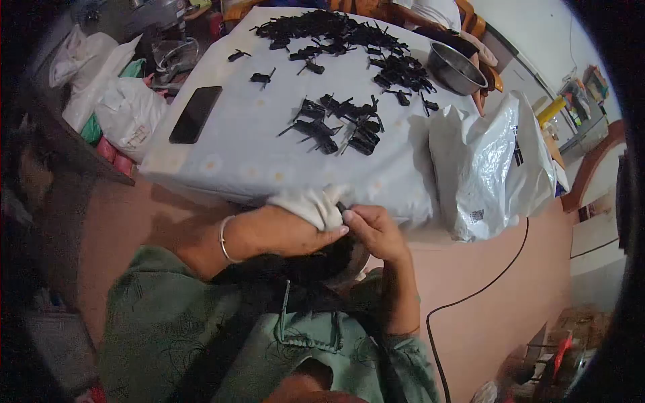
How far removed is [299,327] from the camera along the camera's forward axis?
9.22 inches

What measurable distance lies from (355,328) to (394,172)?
0.280 metres

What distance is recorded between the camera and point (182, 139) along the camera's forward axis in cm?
34.2

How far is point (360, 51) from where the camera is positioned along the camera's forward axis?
498 millimetres

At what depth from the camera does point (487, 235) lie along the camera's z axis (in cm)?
31.7

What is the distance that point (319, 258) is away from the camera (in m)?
0.661

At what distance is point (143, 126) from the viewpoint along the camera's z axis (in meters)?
0.659

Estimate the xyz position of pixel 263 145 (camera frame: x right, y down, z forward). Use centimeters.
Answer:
(-9.5, -10.0, 36.0)

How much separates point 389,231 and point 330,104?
0.277 metres

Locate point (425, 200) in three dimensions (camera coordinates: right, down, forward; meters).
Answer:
(0.213, 0.000, 0.359)

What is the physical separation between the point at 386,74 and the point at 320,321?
589mm

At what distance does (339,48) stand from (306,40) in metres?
0.104

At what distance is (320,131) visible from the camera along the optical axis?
37.1 cm

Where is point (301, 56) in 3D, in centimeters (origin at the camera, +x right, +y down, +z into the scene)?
(-3.8, -38.6, 45.6)

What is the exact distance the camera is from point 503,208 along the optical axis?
0.925 feet

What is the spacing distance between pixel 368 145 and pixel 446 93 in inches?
15.90

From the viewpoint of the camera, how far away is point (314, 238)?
24.8 cm

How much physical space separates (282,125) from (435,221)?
362 millimetres
